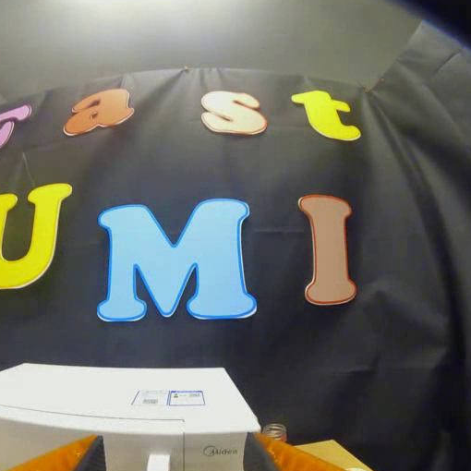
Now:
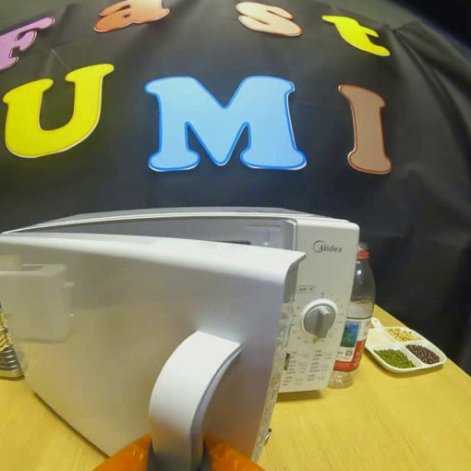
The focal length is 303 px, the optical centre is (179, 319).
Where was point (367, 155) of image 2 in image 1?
[327, 284]
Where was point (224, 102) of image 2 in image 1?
[174, 239]
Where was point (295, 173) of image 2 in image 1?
[245, 320]
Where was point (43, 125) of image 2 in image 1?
[5, 253]
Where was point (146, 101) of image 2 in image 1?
[99, 235]
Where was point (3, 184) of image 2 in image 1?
out of view
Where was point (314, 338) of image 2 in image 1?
out of view
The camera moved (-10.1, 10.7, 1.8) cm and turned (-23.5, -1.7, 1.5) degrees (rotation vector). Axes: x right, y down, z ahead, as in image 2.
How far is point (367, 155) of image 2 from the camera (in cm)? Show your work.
Same point in image 1: (327, 284)
Lens distortion: too large to triangulate
Depth by eye ≈ 51.2 cm
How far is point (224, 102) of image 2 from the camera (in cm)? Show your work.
Same point in image 1: (174, 239)
Lens distortion: too large to triangulate
Depth by eye ≈ 50.5 cm
